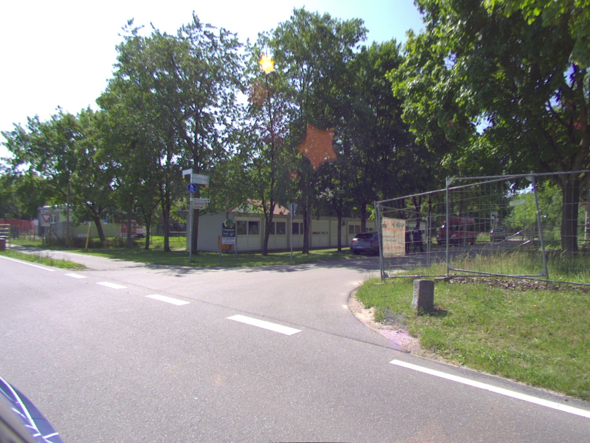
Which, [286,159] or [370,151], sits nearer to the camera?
[286,159]

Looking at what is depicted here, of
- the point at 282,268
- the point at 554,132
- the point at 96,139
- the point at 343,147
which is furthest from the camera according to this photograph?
the point at 96,139

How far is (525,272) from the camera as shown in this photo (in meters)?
6.99

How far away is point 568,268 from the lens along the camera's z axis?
707 cm

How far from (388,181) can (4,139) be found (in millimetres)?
34568

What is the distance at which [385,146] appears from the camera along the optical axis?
29462 mm

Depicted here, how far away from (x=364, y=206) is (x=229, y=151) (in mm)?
10972

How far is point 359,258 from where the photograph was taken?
1999 centimetres

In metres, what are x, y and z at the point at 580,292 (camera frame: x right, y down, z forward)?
(4.39, 1.06, 5.45)

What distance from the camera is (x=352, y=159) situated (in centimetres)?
2452

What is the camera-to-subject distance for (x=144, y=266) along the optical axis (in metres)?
15.6

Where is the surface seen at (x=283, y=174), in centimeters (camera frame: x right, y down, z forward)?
(-60, -237, 1920)

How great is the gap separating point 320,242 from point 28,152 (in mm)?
27237

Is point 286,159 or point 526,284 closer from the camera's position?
point 526,284

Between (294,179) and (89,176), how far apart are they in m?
19.8

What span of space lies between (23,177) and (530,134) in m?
40.0

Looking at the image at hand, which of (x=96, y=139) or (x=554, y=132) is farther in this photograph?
(x=96, y=139)

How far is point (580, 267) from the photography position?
713 cm

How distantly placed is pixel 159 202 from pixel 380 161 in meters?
17.7

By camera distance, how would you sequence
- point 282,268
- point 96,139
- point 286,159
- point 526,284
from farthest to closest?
point 96,139
point 286,159
point 282,268
point 526,284

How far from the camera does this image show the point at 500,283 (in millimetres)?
6634

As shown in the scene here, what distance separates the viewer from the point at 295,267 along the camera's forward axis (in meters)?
15.0

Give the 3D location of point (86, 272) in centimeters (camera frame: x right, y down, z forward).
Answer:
(-734, 174, 1336)
